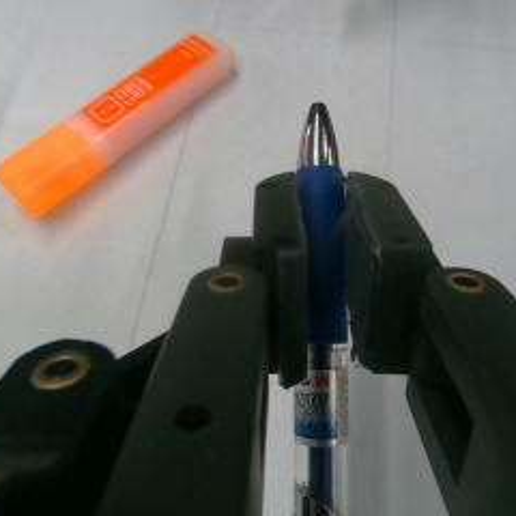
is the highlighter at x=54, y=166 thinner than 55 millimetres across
Yes.
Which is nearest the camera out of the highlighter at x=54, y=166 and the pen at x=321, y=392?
The pen.
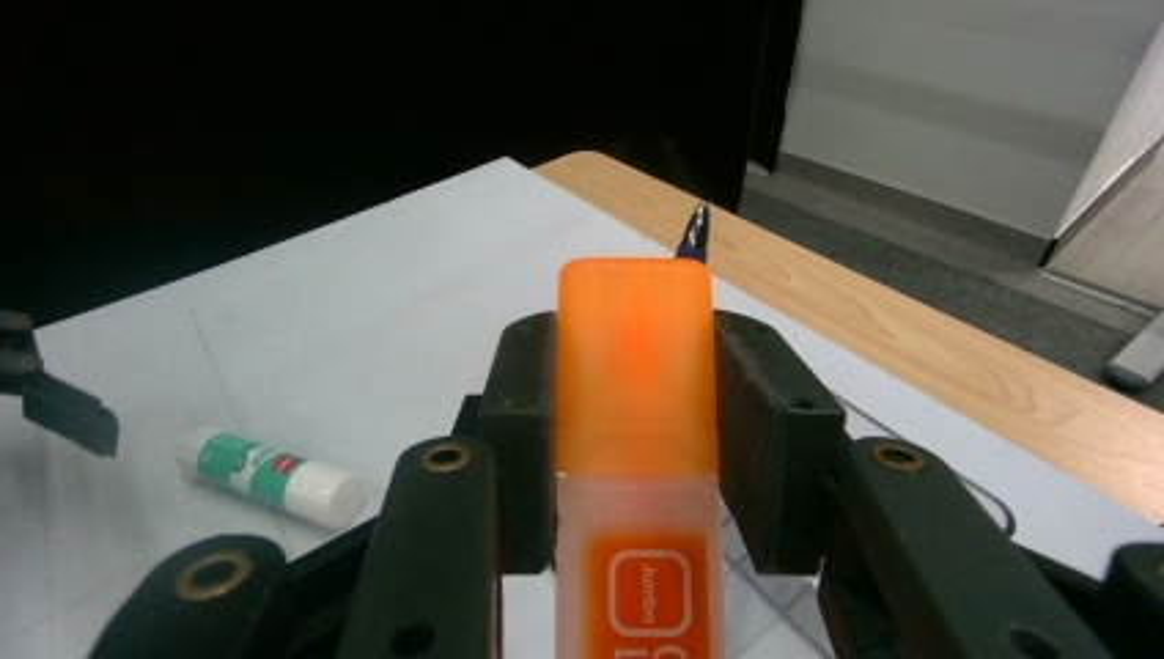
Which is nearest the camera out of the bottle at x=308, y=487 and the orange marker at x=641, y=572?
The orange marker.
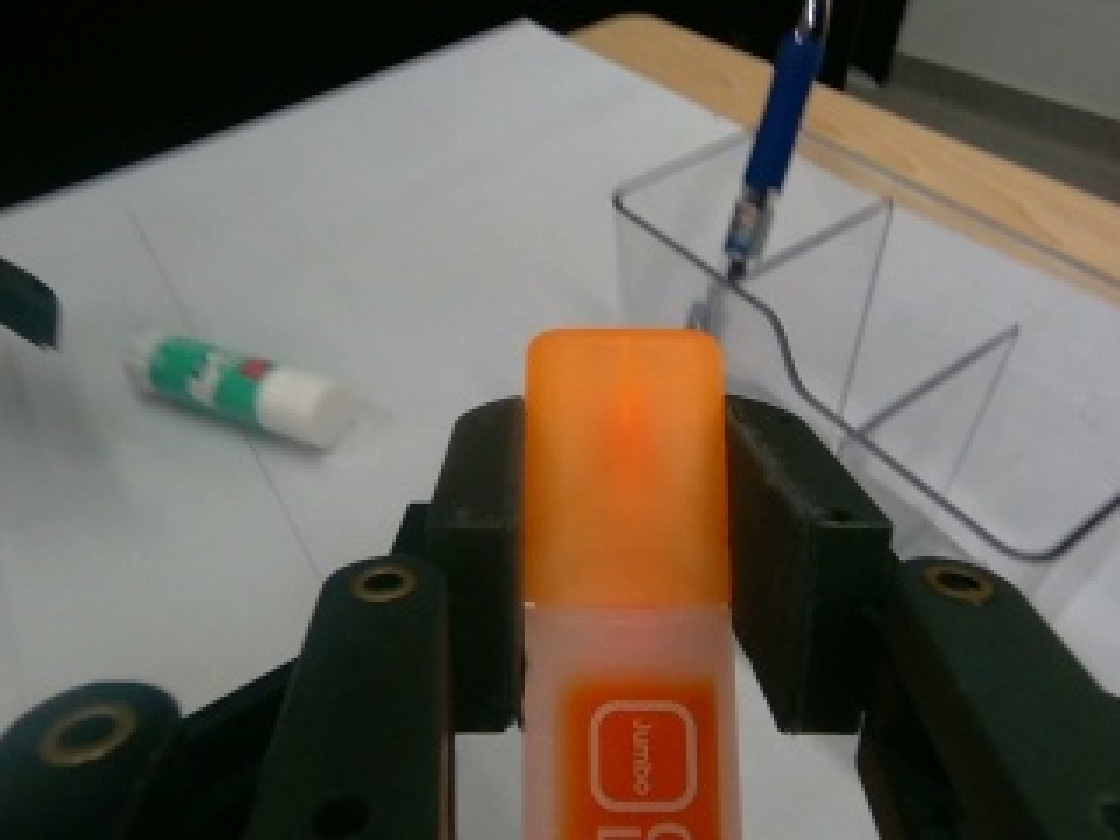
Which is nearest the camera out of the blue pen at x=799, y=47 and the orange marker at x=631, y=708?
The orange marker.
